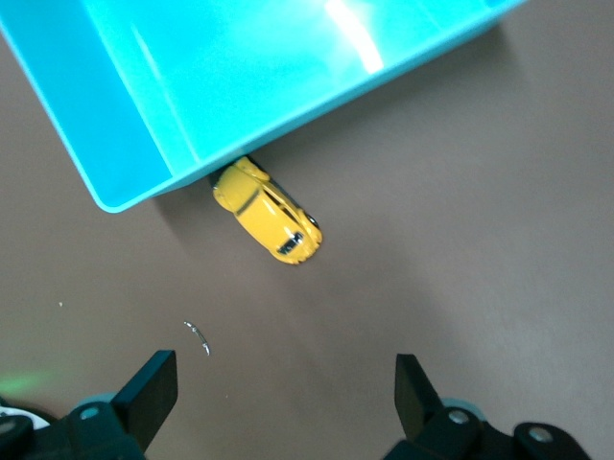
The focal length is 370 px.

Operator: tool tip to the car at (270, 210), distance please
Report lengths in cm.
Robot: 17.2 cm.
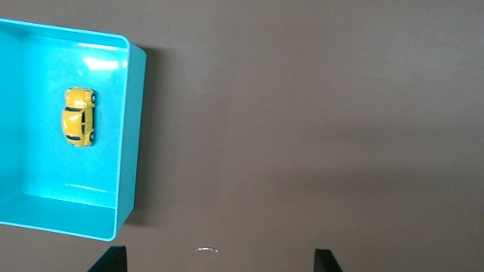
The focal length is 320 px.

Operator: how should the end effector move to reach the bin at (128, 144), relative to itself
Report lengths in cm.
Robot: Left 17.2 cm, up 3.5 cm, forward 35.0 cm.
